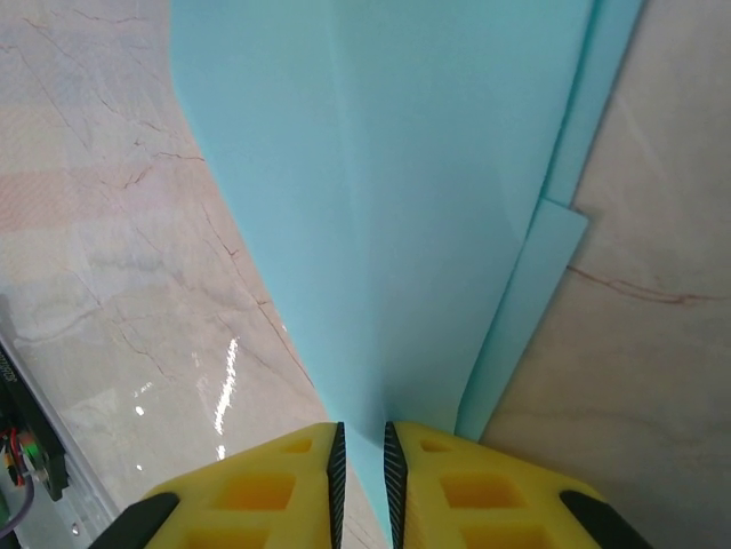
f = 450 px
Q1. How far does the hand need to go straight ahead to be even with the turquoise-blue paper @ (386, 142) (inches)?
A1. About 0.4in.

